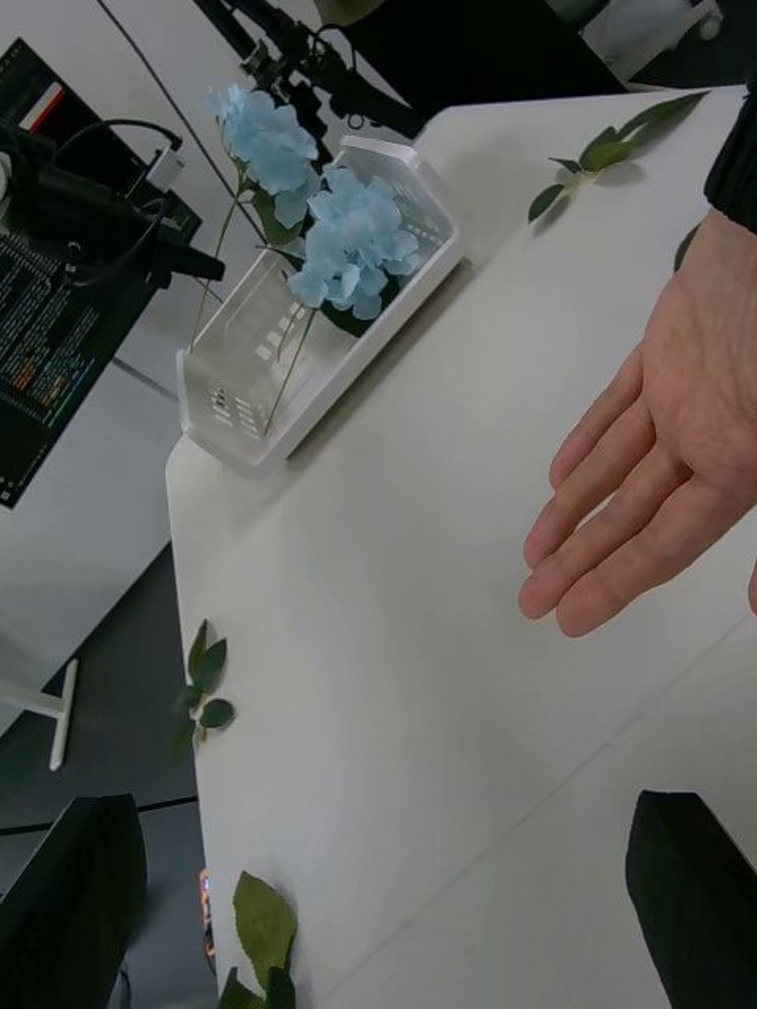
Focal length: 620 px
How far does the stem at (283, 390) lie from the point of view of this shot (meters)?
~0.826 m

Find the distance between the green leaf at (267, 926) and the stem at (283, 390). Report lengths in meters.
~0.607 m

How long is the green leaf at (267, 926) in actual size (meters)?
~0.064 m

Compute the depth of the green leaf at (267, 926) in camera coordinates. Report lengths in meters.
~0.401 m

